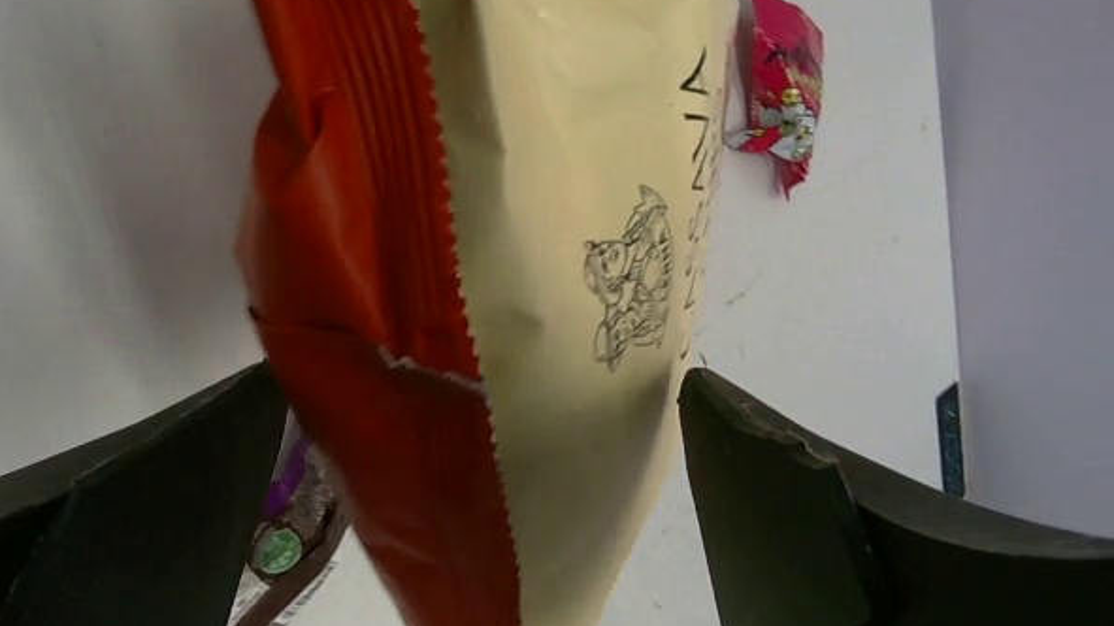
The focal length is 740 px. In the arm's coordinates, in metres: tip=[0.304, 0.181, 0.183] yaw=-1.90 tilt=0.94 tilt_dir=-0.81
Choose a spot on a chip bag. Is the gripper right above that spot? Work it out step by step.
Chip bag: at (487, 142)
Going straight down, the gripper lands at: (480, 381)
Error right in the image ≈ -0.026 m
Error up in the image ≈ 0.041 m
Image right, in the arm's axes = (cos(yaw), sin(yaw)) = (cos(-1.90), sin(-1.90)) = (-0.323, -0.946)
Image up, in the arm's axes = (-sin(yaw), cos(yaw)) = (0.946, -0.323)
Move = error right * image right + error up * image up = -0.026 * (-0.323, -0.946) + 0.041 * (0.946, -0.323) = (0.047, 0.011) m
Goal = tip + move = (0.304, 0.181) + (0.047, 0.011) = (0.351, 0.192) m
Length of the move = sqrt(0.047^2 + 0.011^2) = 0.048 m
Lined up (within 0.02 m)? 0.048 >= 0.02, so no
